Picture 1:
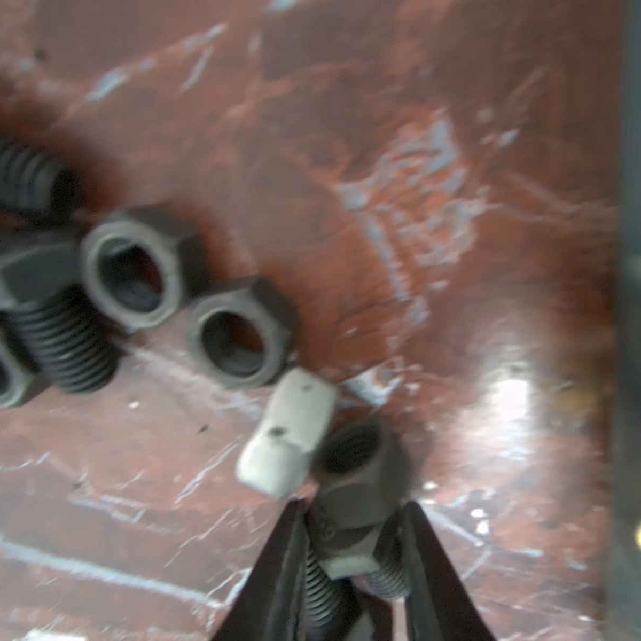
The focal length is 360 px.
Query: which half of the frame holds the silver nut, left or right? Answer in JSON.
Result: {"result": "left"}
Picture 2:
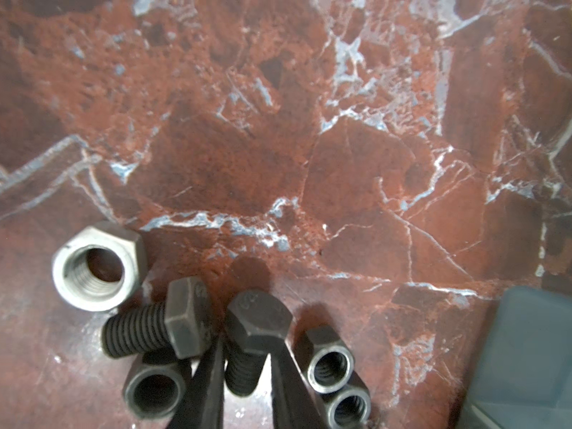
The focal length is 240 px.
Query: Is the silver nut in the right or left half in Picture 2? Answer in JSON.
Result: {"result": "left"}
